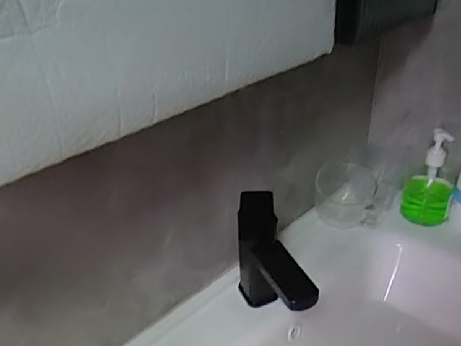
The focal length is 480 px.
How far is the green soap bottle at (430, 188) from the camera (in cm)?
84.0
